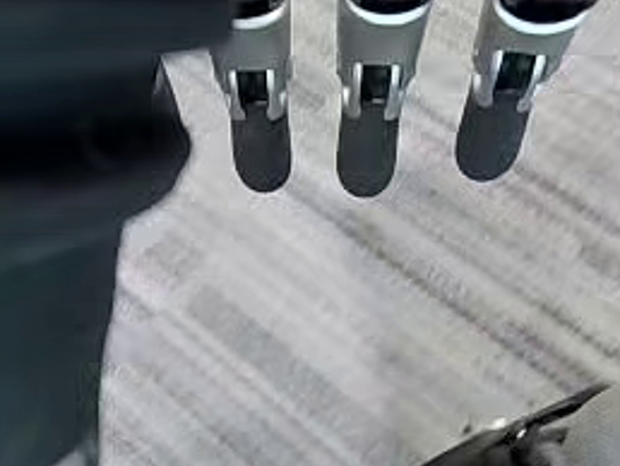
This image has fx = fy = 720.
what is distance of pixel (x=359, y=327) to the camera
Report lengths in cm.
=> Roughly 53.5 centimeters.
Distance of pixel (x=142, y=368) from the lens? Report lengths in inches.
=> Roughly 21.6 inches.
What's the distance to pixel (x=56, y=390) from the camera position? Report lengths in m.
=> Roughly 0.061 meters.
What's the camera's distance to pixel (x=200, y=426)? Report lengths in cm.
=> Roughly 52.5 centimeters.
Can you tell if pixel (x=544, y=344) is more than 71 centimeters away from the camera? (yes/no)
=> No.
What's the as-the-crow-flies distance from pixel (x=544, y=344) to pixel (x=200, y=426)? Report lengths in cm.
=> Roughly 25.5 centimeters.
